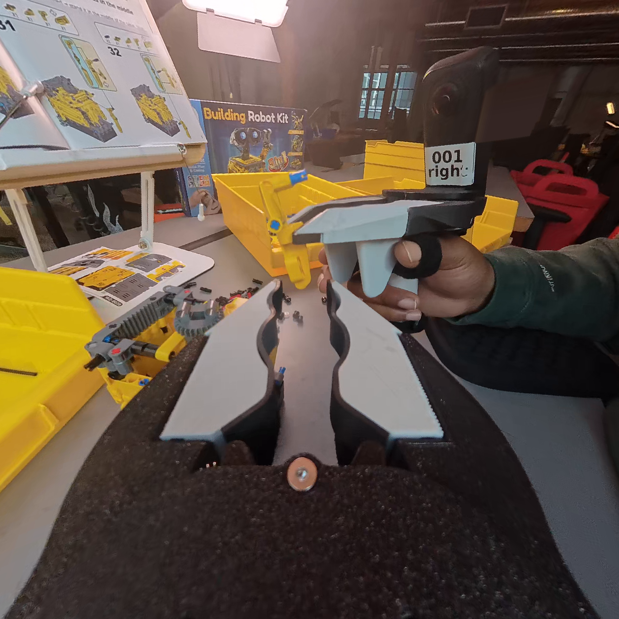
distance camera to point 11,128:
208 mm
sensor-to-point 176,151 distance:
331 mm
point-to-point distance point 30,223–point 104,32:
225 mm
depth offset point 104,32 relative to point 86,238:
-1743 mm
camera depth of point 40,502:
164 mm
